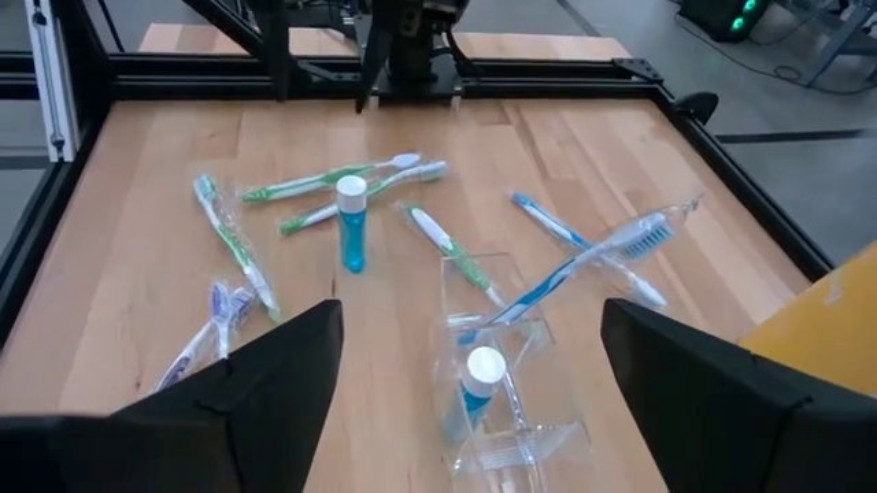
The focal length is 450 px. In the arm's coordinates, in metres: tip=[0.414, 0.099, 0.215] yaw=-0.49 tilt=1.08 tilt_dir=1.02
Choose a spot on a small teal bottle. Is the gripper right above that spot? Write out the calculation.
Small teal bottle: at (481, 377)
Where the gripper would land: below the image
Gap right in the image: about 0.029 m
Gap up in the image: about 0.050 m
Image right, in the arm's axes = (cos(yaw), sin(yaw)) = (cos(-0.49), sin(-0.49)) = (0.882, -0.471)
Image up, in the arm's axes = (-sin(yaw), cos(yaw)) = (0.471, 0.882)
Move = gap right * image right + gap up * image up = 0.029 * (0.882, -0.471) + 0.050 * (0.471, 0.882) = (0.049, 0.030) m
New position = tip + move = (0.414, 0.099) + (0.049, 0.030) = (0.463, 0.129) m
Length of the move = sqrt(0.049^2 + 0.030^2) = 0.057 m
Lined up (within 0.02 m)? 0.057 >= 0.02, so no
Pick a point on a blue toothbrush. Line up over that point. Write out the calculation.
Blue toothbrush: at (573, 263)
Where the gripper would land: below the image
Gap right in the image: about 0.081 m
Gap up in the image: about 0.107 m
Image right, in the arm's axes = (cos(yaw), sin(yaw)) = (cos(-0.49), sin(-0.49)) = (0.882, -0.471)
Image up, in the arm's axes = (-sin(yaw), cos(yaw)) = (0.471, 0.882)
Move = gap right * image right + gap up * image up = 0.081 * (0.882, -0.471) + 0.107 * (0.471, 0.882) = (0.122, 0.056) m
New position = tip + move = (0.414, 0.099) + (0.122, 0.056) = (0.536, 0.155) m
Length of the move = sqrt(0.122^2 + 0.056^2) = 0.134 m
Lined up before the move (within 0.02 m)? 0.134 >= 0.02, so no
